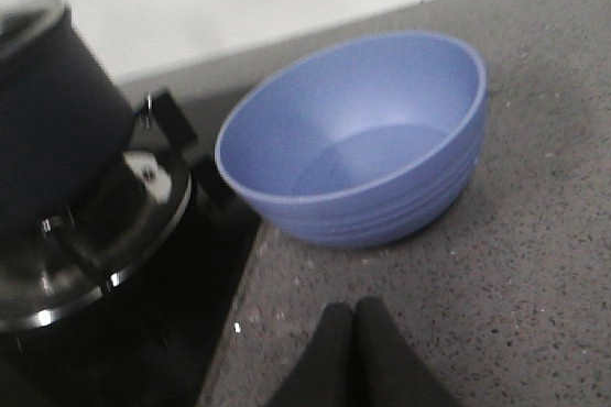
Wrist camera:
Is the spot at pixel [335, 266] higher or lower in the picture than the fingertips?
Higher.
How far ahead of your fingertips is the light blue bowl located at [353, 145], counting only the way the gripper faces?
22.9 centimeters.
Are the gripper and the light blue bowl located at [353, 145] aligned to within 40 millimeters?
Yep.
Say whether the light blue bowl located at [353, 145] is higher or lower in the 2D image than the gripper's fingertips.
Higher.
